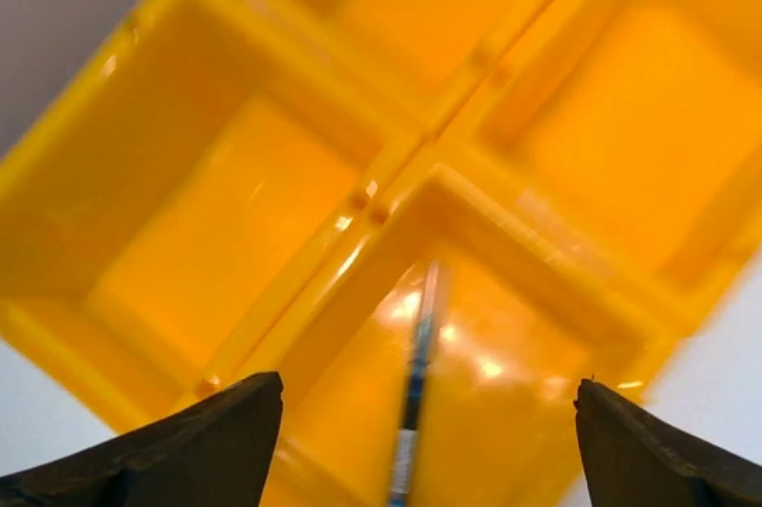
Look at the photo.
Let me know if the blue pen seen at (424, 337) or the yellow-orange plastic tray seen at (231, 204) is nearer to the fingertips. Answer in a sentence. Between the blue pen seen at (424, 337) and the yellow-orange plastic tray seen at (231, 204), the end effector is closest to the blue pen.
